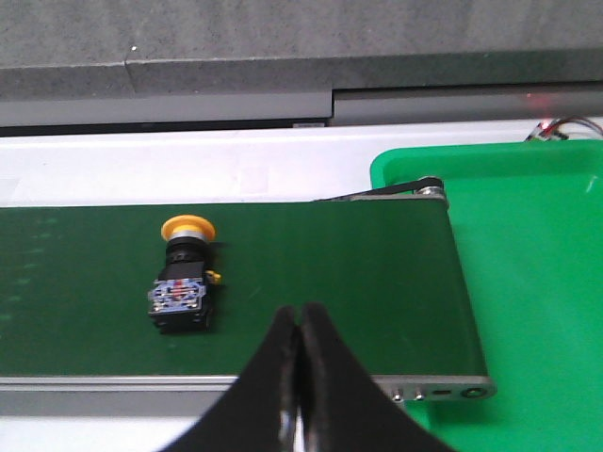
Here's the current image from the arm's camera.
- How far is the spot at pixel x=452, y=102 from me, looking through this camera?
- Approx. 53.6 cm.
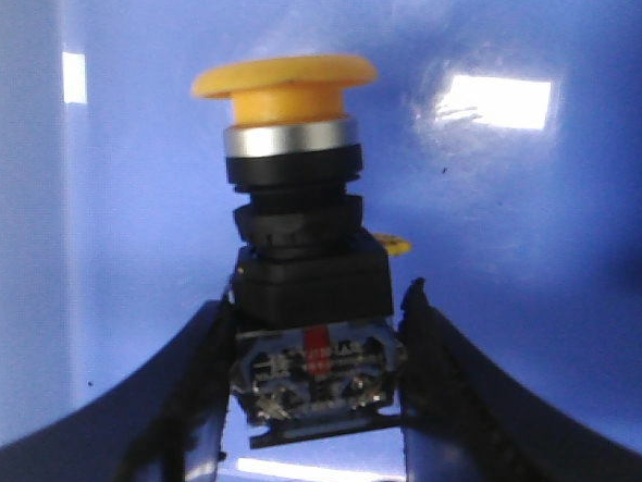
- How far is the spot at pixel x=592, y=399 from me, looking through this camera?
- Approx. 17.2 cm.
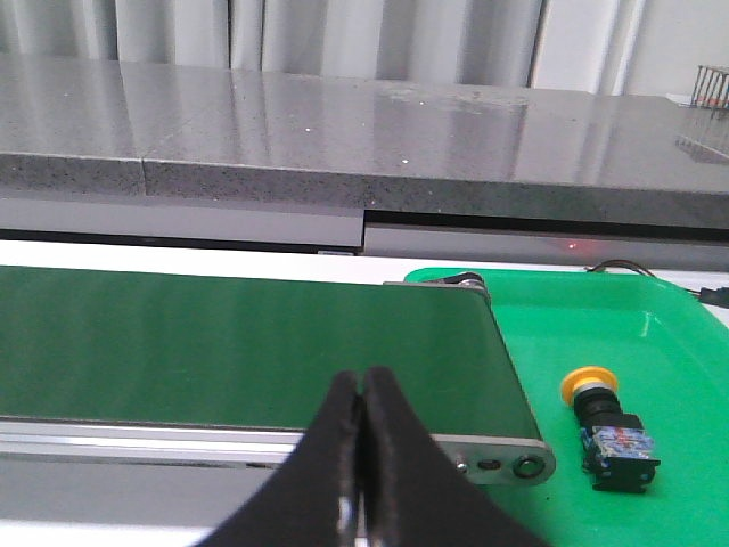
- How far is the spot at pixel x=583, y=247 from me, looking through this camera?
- Approx. 60.6 cm.
